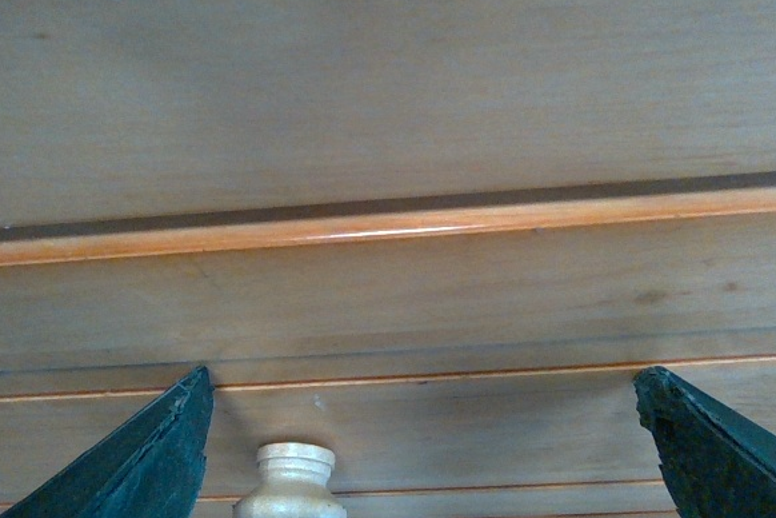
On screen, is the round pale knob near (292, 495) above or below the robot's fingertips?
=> below
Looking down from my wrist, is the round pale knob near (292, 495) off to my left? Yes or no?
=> yes
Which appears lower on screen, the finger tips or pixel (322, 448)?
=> pixel (322, 448)
